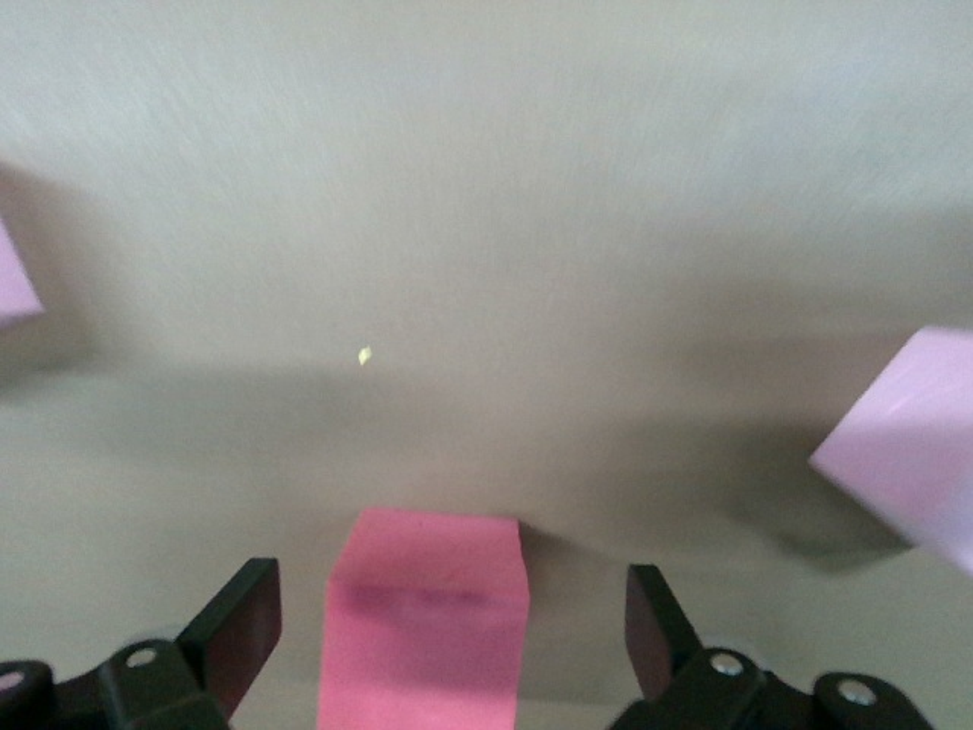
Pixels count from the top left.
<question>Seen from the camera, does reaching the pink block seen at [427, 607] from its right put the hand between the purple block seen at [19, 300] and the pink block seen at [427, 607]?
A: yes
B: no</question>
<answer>B: no</answer>
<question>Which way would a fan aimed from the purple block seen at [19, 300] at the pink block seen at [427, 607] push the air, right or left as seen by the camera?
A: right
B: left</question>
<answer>A: right</answer>
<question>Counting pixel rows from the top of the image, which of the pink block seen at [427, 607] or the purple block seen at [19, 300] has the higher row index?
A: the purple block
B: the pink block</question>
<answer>B: the pink block</answer>
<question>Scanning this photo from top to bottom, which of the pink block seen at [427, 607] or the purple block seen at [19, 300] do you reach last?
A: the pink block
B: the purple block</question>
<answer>A: the pink block</answer>
